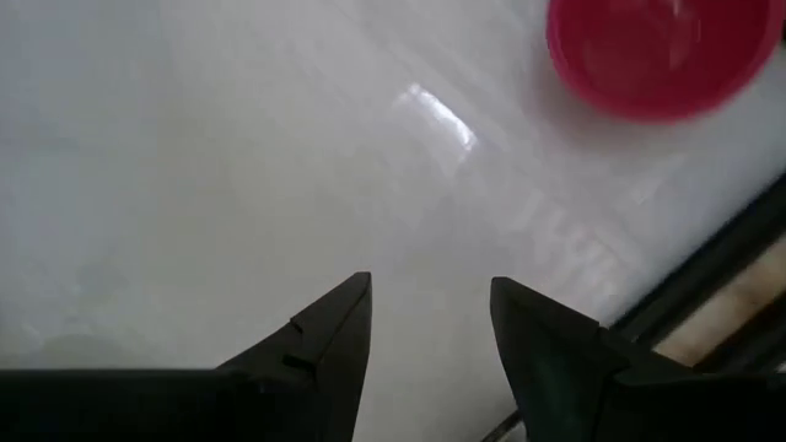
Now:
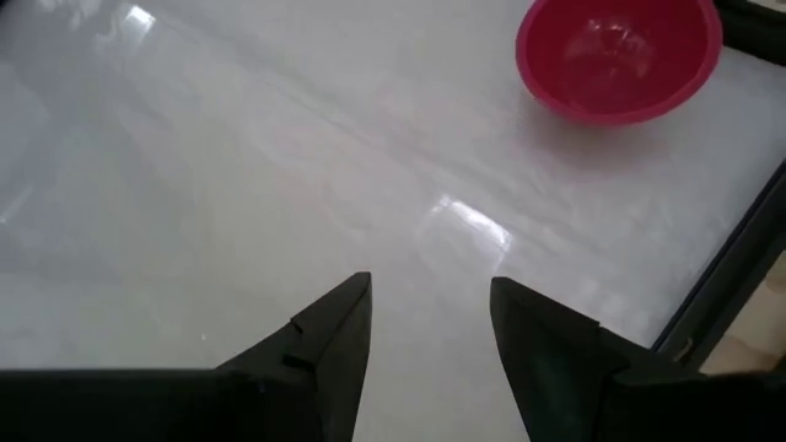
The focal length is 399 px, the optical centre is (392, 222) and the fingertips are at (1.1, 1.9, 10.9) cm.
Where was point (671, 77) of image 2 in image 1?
[707, 75]
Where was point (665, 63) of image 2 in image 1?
[705, 55]
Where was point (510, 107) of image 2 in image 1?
[519, 62]
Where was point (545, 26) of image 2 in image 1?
out of view
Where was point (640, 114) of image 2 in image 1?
[664, 118]
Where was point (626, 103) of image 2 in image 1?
[652, 96]
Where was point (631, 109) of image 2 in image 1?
[655, 108]
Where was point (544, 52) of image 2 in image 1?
[581, 6]
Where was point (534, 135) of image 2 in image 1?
[539, 100]
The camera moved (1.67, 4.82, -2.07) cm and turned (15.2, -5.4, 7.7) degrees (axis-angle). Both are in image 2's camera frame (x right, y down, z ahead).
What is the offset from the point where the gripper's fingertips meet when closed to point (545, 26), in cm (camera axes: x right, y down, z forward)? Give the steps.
Same point in image 1: out of view, so can't triangulate
Estimated depth ≈ 27.5 cm
Right of the camera ≈ 10.7 cm
Down from the camera ≈ -13.7 cm
From the fingertips = (right, down, depth) - fingertips = (10.7, -13.7, 27.5) - (1.1, 1.9, 10.9) = (9.6, -15.6, 16.6) cm
If I closed now, would that point be between the fingertips? no
